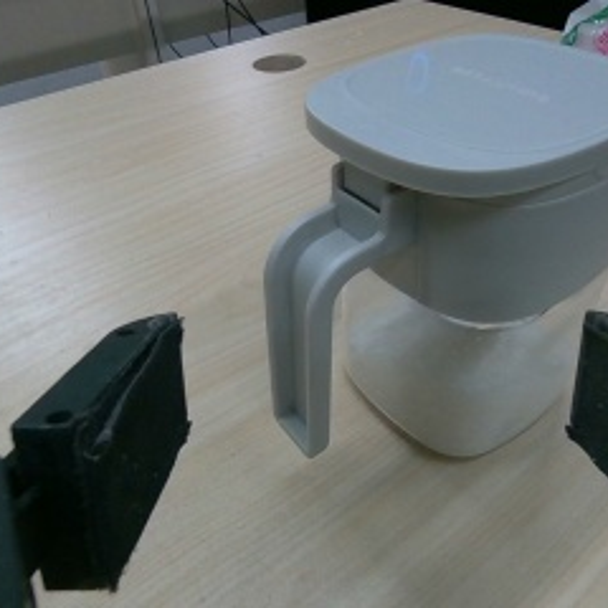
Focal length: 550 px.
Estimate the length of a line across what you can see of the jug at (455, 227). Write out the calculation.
True size ≈ 13.1 cm
Edges: (405, 431), (503, 35)
Size in pixels = √((503 − 405)² + (431 − 35)²) = 408 px
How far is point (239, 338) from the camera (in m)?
0.239
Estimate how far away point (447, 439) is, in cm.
18.5
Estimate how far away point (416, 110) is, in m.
0.133
